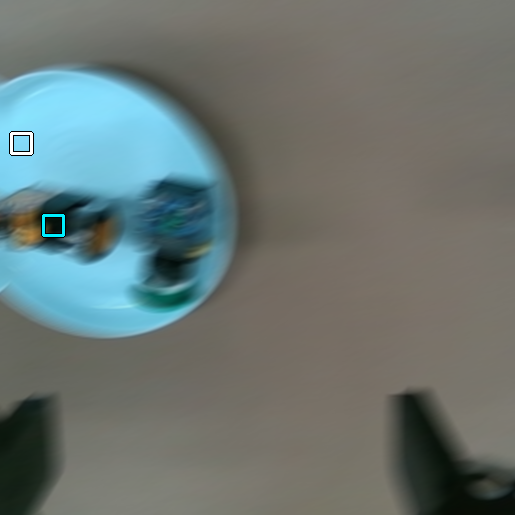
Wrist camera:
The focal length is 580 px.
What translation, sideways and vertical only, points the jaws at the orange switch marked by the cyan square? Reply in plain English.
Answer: Move 0.117 m to the left and 0.023 m up to align with the orange switch marked by the cyan square.
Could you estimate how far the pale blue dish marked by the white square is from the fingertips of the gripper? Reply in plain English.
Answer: About 0.273 m from the pale blue dish marked by the white square.
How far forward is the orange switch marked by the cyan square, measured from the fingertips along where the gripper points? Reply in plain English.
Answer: Something like 0.186 m.
